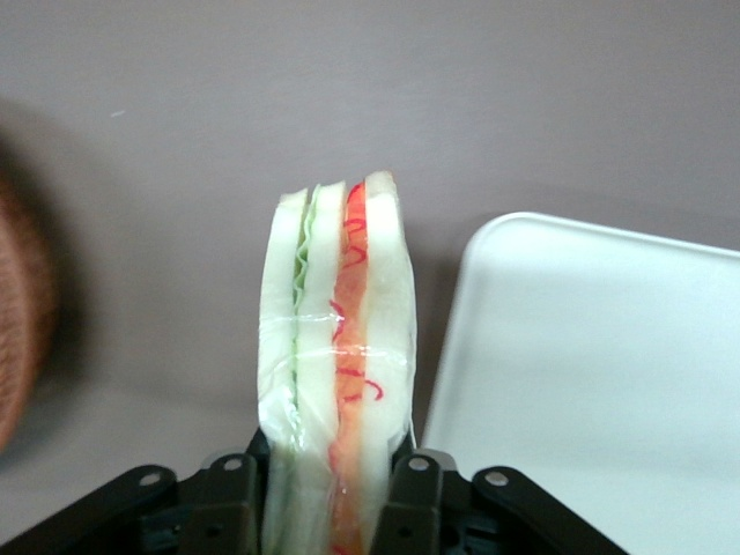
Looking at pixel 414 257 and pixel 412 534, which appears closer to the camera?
pixel 412 534

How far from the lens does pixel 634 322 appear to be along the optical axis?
0.943ft

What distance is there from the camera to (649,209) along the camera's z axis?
0.276 m

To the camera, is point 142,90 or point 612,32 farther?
point 142,90

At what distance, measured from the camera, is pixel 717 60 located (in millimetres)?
258

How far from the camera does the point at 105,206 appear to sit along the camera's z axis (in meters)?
0.302

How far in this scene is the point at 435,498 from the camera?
100 mm

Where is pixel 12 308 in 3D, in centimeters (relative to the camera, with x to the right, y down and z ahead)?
(-21.0, 1.4, 25.9)

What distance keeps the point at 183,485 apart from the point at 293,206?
0.285ft

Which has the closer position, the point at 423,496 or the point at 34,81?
the point at 423,496

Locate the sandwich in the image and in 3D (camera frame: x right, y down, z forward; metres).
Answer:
(334, 370), at (-0.010, 0.023, 0.121)

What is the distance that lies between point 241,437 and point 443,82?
27.9 cm

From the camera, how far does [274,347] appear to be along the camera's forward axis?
0.414 ft

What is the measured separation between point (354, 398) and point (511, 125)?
21.9 centimetres

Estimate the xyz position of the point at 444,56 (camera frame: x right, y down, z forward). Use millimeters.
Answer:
(43, -137, 269)

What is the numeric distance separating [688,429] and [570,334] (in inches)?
4.12

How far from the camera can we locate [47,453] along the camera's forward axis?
0.342m

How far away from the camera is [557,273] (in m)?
0.285
